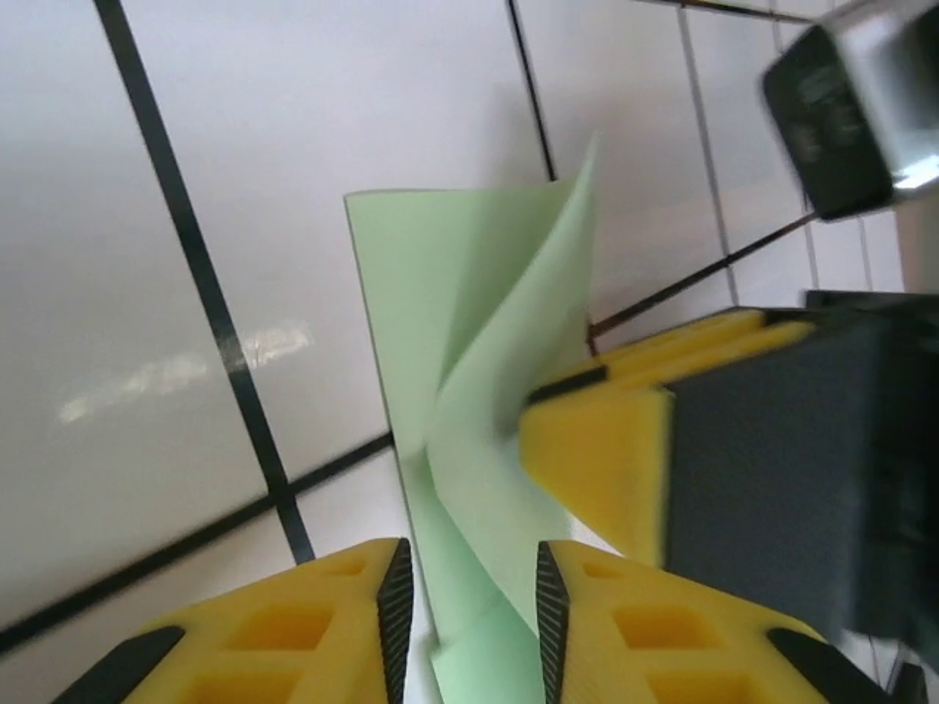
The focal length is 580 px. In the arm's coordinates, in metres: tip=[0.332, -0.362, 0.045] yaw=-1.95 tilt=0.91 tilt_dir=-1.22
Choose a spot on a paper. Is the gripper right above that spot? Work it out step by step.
Paper: at (477, 275)
Where the gripper would land: (364, 535)
Offset right in the picture ≈ 0.030 m
Offset up in the picture ≈ 0.057 m
Picture right, in the arm's axes = (cos(yaw), sin(yaw)) = (cos(-1.95), sin(-1.95)) = (-0.370, -0.929)
Picture up, in the arm's axes = (-sin(yaw), cos(yaw)) = (0.929, -0.370)
Move = offset right × picture right + offset up × picture up = 0.030 × (-0.370, -0.929) + 0.057 × (0.929, -0.370) = (0.042, -0.049) m
Target = tip + move = (0.332, -0.362) + (0.042, -0.049) = (0.374, -0.411) m
Length of the move = √(0.042² + (-0.049)²) = 0.065 m
Lined up (within 0.02 m)? 0.065 ≥ 0.02, so no
